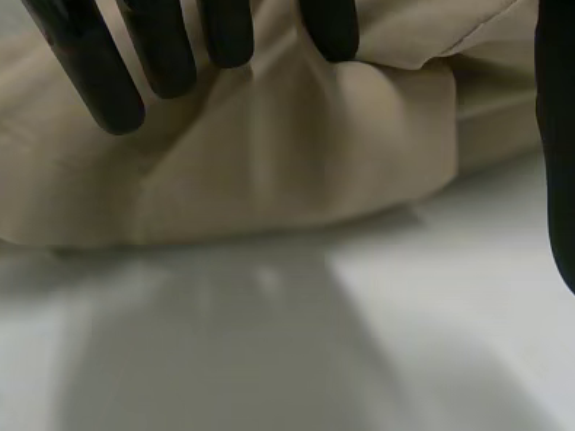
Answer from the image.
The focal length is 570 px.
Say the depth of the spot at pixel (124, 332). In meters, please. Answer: 0.191 m
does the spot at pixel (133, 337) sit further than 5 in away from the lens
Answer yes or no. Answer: yes
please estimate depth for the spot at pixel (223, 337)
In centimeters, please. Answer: 18.0 cm
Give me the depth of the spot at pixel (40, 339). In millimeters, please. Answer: 197 mm
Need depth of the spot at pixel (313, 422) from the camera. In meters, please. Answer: 0.144 m
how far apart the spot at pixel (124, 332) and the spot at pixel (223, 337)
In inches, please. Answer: 1.4 in
